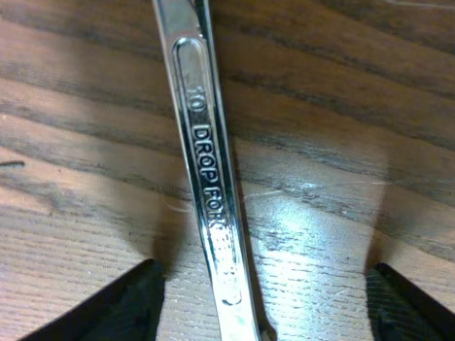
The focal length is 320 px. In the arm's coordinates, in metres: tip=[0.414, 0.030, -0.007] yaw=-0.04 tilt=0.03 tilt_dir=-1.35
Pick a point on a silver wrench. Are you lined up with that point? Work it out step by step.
Silver wrench: at (200, 88)
Spot straight below the gripper: (263, 271)
Error right in the picture ~ -0.014 m
Error up in the picture ~ 0.057 m
Picture right, in the arm's axes = (cos(yaw), sin(yaw)) = (cos(-0.04), sin(-0.04)) = (0.999, -0.040)
Picture up, in the arm's axes = (-sin(yaw), cos(yaw)) = (0.040, 0.999)
Move = error right * picture right + error up * picture up = -0.014 * (0.999, -0.040) + 0.057 * (0.040, 0.999) = (-0.012, 0.058) m
Target = tip + move = (0.414, 0.030) + (-0.012, 0.058) = (0.402, 0.088) m
Length of the move = sqrt((-0.012)**2 + 0.058**2) = 0.059 m
Lined up (within 0.02 m)? 0.059 >= 0.02, so no
